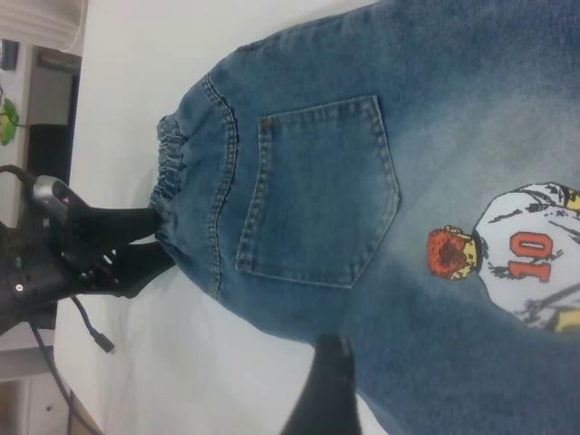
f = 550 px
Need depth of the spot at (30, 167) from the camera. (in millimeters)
Looks like 1445 millimeters.
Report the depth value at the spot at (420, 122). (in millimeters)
Approximately 281 millimeters.
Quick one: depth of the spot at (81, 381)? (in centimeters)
Maybe 68.6 centimeters.
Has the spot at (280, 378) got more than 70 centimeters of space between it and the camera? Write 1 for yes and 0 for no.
0
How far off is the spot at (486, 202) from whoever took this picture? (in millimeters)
Roughly 253 millimeters.
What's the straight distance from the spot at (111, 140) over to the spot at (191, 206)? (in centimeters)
25.0 centimeters or so.
